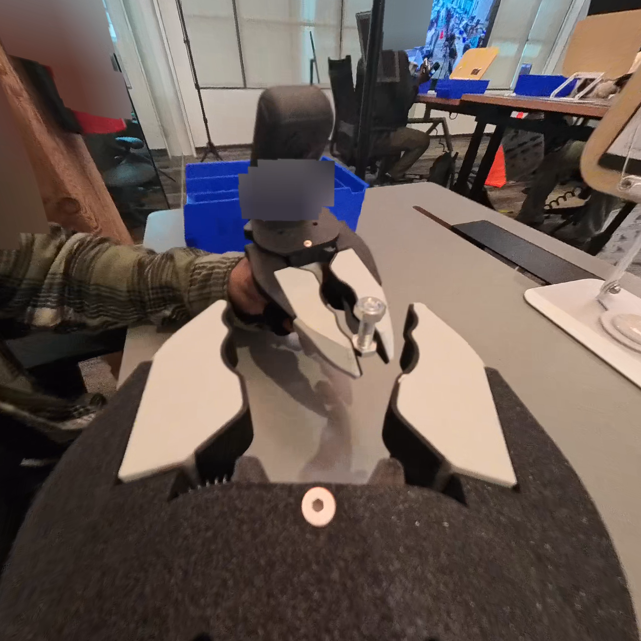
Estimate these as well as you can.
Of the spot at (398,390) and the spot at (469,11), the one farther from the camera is the spot at (469,11).
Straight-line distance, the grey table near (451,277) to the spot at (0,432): 539 mm.
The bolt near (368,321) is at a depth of 157 mm.
